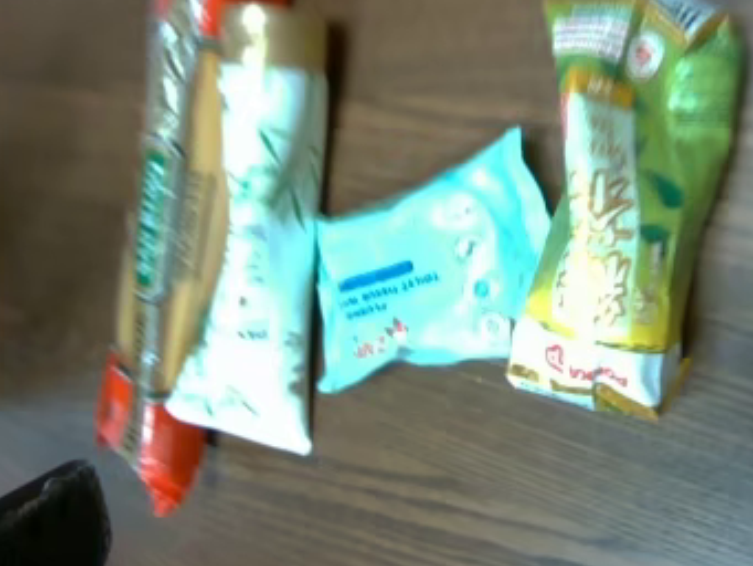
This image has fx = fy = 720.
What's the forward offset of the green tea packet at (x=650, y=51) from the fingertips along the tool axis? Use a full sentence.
The approach-axis offset between the TCP and the green tea packet at (x=650, y=51) is 16 cm.

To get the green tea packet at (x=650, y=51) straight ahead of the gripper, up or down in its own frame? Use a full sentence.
For pointing at the green tea packet at (x=650, y=51), the required vertical shift in the end effector's frame is up.

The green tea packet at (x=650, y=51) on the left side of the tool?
no

